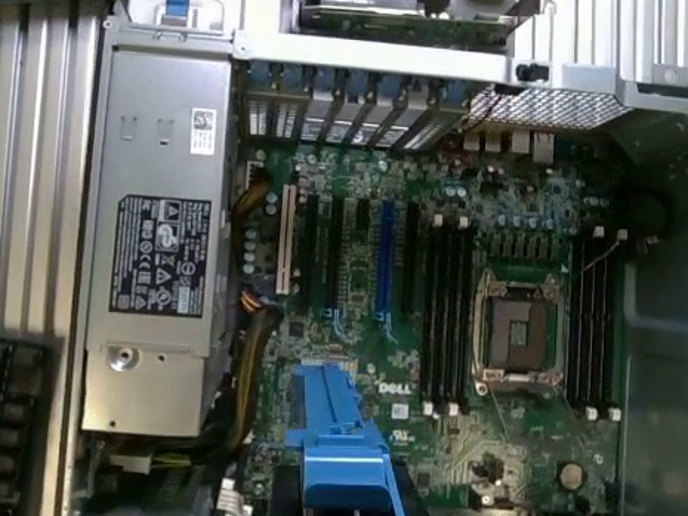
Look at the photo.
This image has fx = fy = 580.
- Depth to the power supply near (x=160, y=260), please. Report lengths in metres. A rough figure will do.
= 0.31
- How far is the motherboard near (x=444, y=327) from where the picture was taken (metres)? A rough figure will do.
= 0.48
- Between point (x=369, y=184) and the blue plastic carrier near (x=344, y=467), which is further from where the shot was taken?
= point (x=369, y=184)
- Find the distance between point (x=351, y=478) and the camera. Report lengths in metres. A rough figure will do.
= 0.11
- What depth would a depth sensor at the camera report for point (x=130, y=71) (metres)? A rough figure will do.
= 0.31
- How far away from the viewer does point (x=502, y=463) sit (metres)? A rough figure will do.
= 0.48
